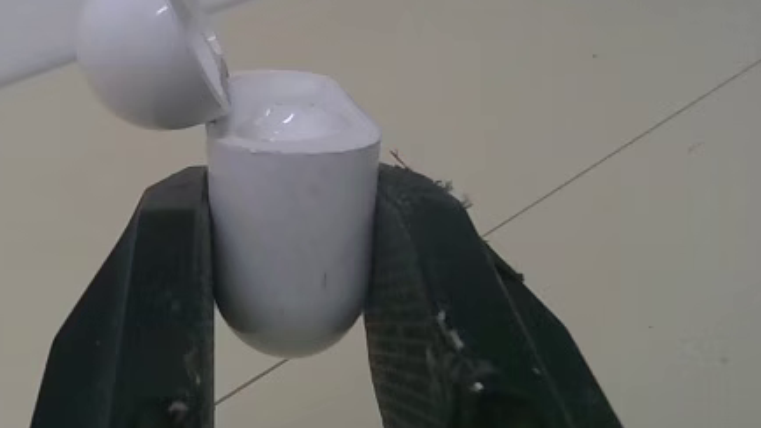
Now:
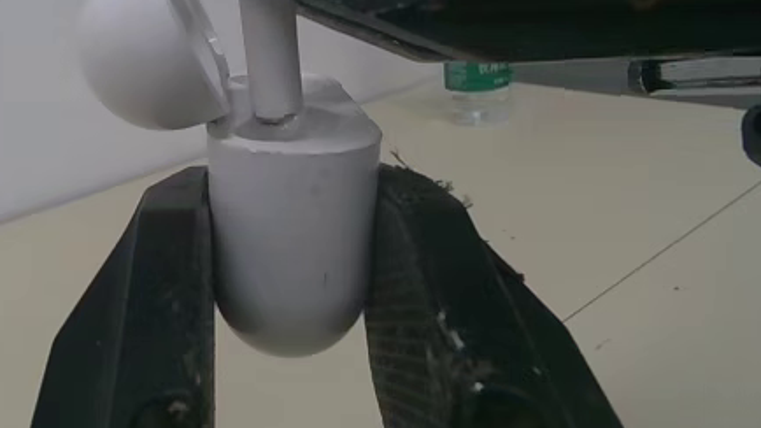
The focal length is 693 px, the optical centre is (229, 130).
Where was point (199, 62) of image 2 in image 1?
moved
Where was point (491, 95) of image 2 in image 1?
out of view
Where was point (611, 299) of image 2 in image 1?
[700, 123]
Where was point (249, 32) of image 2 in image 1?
moved
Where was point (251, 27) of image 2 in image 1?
moved
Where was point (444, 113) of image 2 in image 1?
out of view
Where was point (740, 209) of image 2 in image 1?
out of view
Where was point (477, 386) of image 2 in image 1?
on the gripper
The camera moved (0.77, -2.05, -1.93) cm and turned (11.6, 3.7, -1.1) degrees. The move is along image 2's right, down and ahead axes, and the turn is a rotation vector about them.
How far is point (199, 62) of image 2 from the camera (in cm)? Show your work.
Same point in image 1: it moved, so can't triangulate
Estimated depth ≈ 7.3 cm
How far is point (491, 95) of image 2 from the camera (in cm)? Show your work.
Same point in image 1: out of view, so can't triangulate
Estimated depth ≈ 68.8 cm
